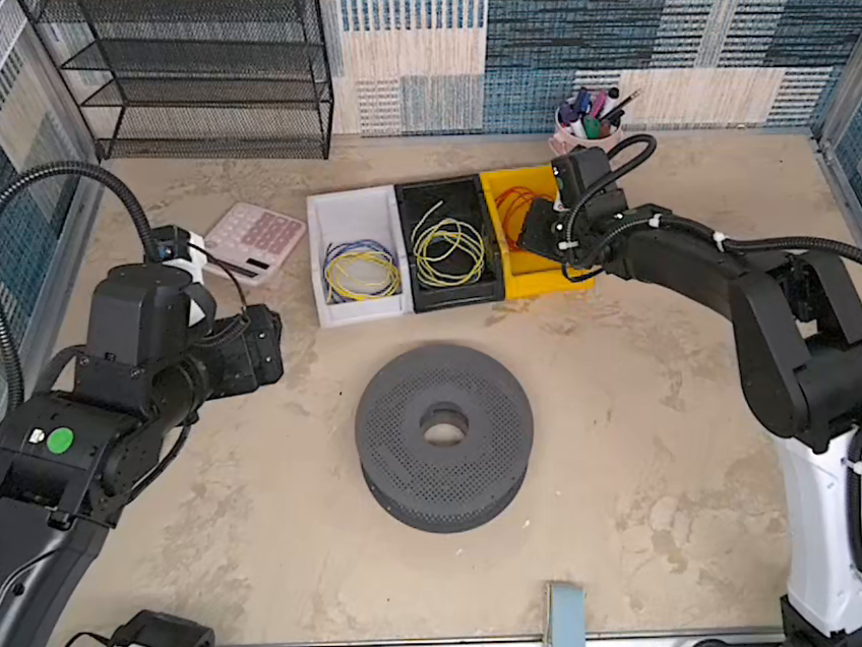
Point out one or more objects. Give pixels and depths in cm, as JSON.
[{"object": "blue cable coil", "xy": [370, 271], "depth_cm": 101.6}, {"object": "black mesh shelf rack", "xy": [201, 43], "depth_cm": 112.5}, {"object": "grey cable spool", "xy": [435, 489], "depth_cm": 80.9}]
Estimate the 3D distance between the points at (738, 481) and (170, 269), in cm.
68.5
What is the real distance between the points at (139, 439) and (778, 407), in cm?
46.0
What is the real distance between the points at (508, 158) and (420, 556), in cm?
60.2
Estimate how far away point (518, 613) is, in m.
0.795
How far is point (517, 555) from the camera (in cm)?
83.6
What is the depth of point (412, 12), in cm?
110.8
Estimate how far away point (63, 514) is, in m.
0.436
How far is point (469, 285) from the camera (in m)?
1.027
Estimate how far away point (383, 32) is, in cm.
112.9
